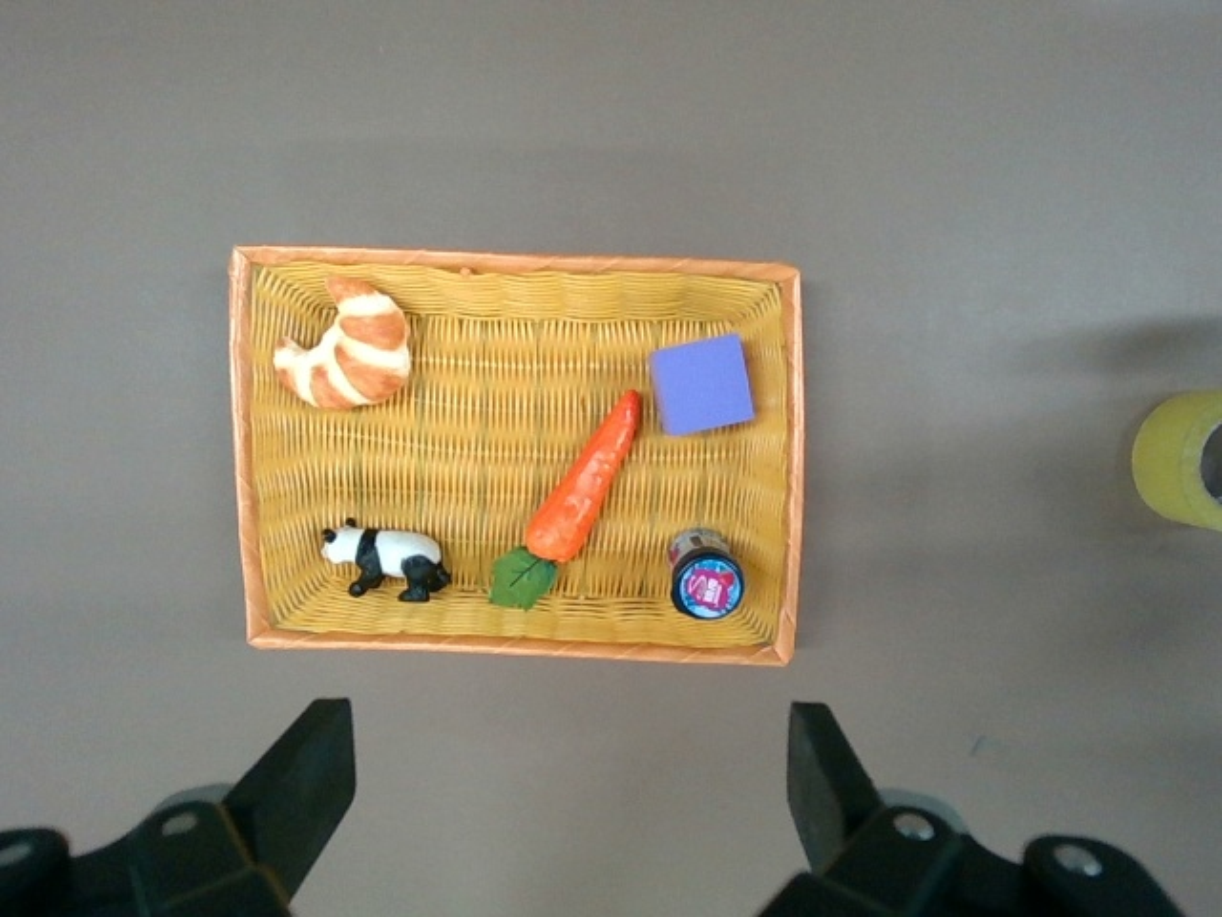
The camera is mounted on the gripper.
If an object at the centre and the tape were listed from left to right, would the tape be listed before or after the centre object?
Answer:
after
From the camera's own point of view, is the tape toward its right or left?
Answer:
right
